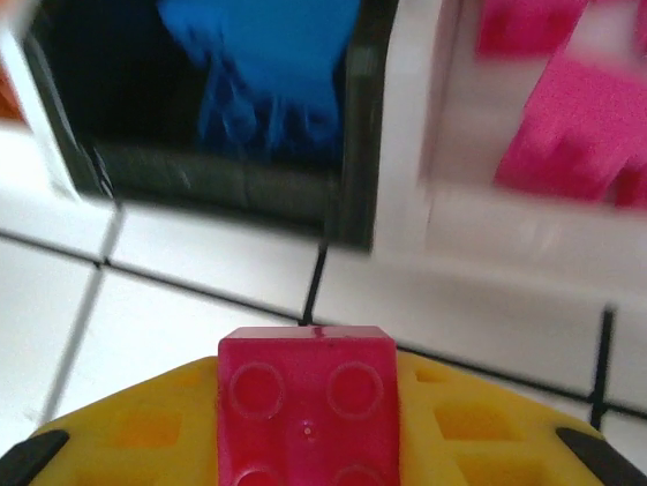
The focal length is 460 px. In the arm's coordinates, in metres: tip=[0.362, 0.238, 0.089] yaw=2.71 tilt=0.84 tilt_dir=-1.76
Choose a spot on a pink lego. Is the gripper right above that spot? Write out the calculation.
Pink lego: at (308, 388)
Spot straight below the gripper: (306, 382)
Gap right in the picture ~ 0.005 m
Gap up in the picture ~ -0.001 m
Picture right, in the arm's axes = (cos(yaw), sin(yaw)) = (cos(2.71), sin(2.71)) = (-0.908, 0.418)
Picture up, in the arm's axes = (-sin(yaw), cos(yaw)) = (-0.418, -0.908)
Move = gap right * picture right + gap up * picture up = 0.005 * (-0.908, 0.418) + (-0.001) * (-0.418, -0.908) = (-0.004, 0.003) m
New position = tip + move = (0.362, 0.238) + (-0.004, 0.003) = (0.358, 0.241) m
Distance to move = sqrt((-0.004)**2 + 0.003**2) = 0.005 m
Lined up (within 0.02 m)? 0.005 < 0.02, so yes
